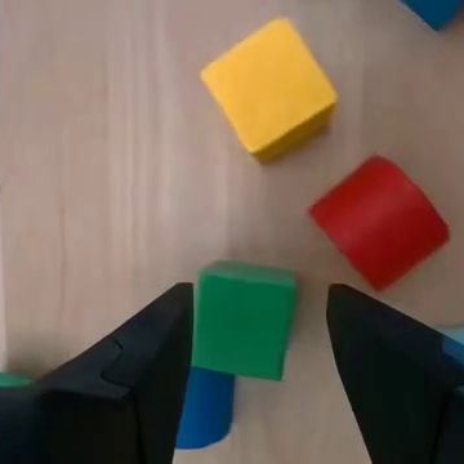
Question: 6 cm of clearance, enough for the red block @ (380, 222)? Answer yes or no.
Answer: Yes

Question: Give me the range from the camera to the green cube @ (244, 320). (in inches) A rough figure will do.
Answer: 5 in or so.

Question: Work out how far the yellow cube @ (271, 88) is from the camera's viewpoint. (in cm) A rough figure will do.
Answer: Around 12 cm.

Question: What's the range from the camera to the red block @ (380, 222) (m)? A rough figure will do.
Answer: It's 0.13 m away.

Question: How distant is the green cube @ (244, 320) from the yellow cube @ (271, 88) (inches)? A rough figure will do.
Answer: Estimated: 3 in.

